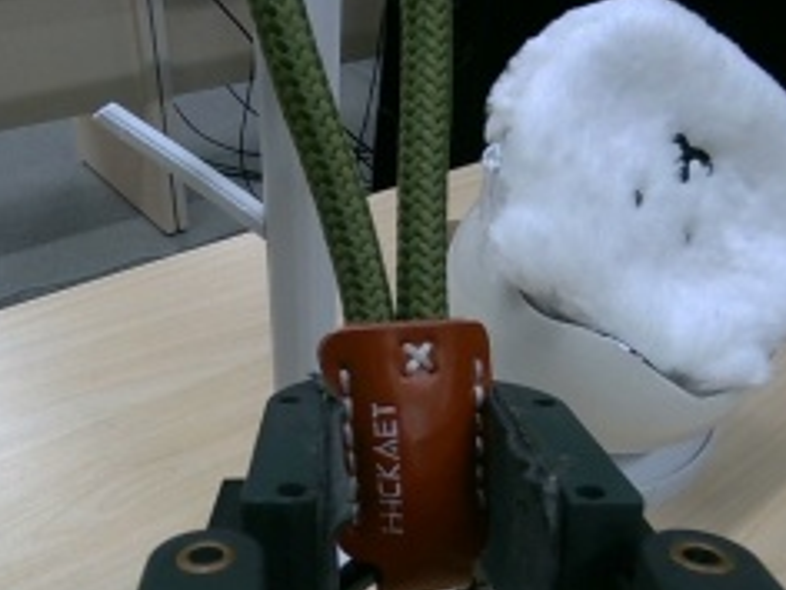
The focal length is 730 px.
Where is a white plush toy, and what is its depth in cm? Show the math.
Position in the image: (647, 238)
Edges: (490, 110), (784, 339)
Span in the image = sqrt((784 - 490)**2 + (339 - 110)**2) = 373 px
Real span ~ 13.6 cm
Depth = focal length * real span / span in the image = 730 * 13.6 / 373 = 26.6 cm
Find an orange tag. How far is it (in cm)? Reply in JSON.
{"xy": [407, 378], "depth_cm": 9.5}
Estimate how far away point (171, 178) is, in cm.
170.0
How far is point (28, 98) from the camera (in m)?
1.372
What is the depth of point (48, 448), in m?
0.319
